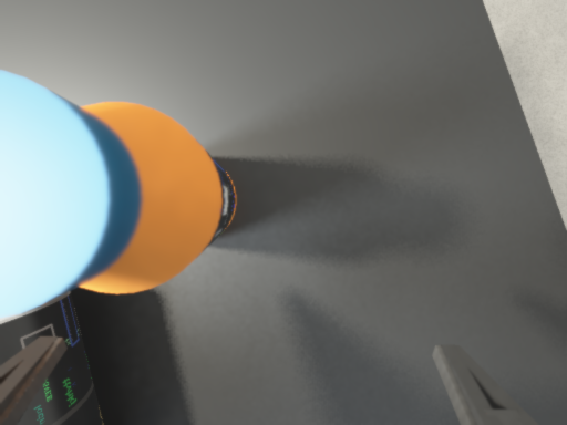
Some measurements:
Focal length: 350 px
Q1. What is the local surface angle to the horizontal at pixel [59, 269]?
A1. roughly 0°

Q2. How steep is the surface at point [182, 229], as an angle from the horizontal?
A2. roughly 70°

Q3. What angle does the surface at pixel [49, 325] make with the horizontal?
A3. roughly 77°

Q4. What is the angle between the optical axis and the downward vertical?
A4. roughly 5°

